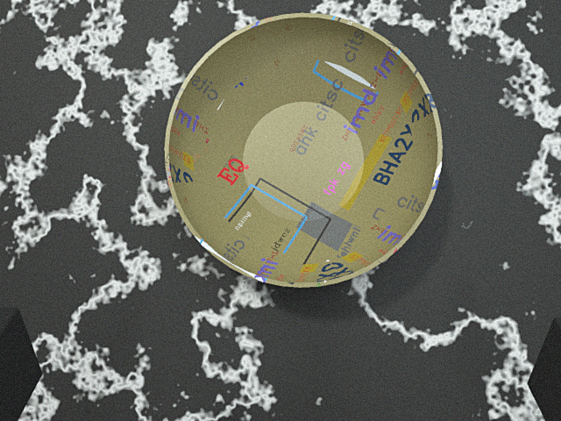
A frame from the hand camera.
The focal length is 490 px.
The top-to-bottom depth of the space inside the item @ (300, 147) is 2.6 centimetres.
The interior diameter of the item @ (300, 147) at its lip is 9.1 centimetres.
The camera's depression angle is 84 degrees.
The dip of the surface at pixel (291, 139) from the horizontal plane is 0 degrees.
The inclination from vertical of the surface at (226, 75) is 37 degrees.
